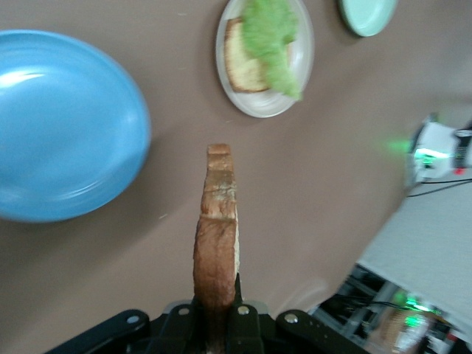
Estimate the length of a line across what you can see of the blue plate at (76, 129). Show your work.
True span ≈ 20.0 cm
Edges: (75, 39), (75, 216)
Span in the image = 216 - 39 = 177 px
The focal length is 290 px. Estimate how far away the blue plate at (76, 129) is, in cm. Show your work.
Distance from the camera = focal length · true span / span in the image = 290 · 20.0 / 177 = 32.8 cm
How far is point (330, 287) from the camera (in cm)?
89.2
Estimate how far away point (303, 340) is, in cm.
9.6
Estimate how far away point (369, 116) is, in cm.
73.4
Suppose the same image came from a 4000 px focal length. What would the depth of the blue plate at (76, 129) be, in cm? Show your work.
Distance from the camera = focal length · true span / span in the image = 4000 · 20.0 / 177 = 452.0 cm
